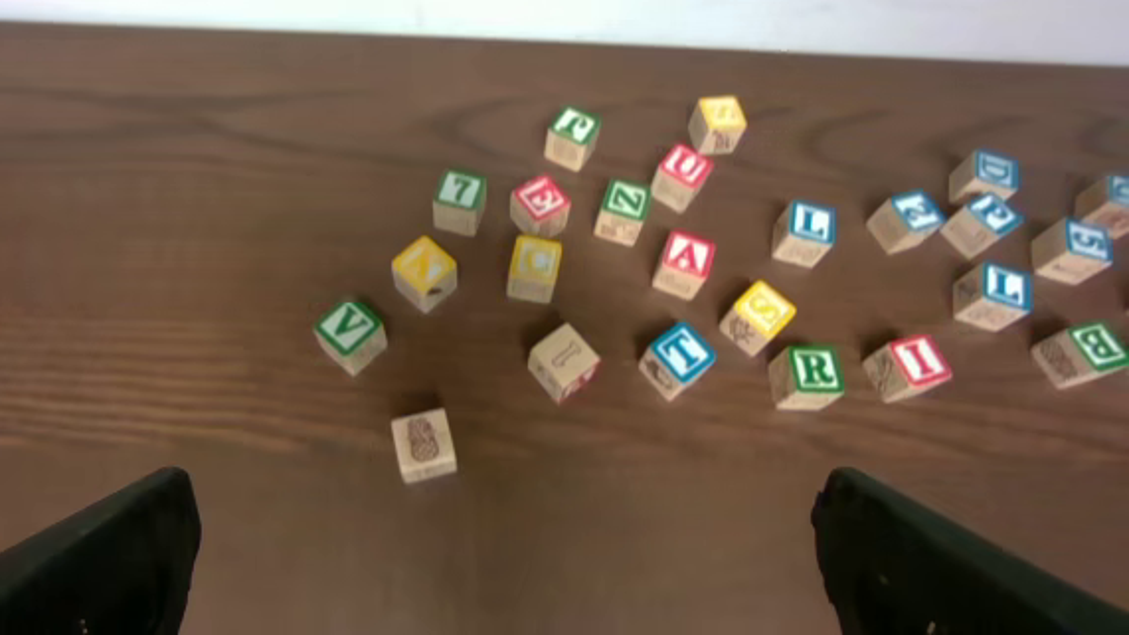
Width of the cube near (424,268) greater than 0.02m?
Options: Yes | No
Yes

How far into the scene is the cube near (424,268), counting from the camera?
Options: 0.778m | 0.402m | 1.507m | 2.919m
0.402m

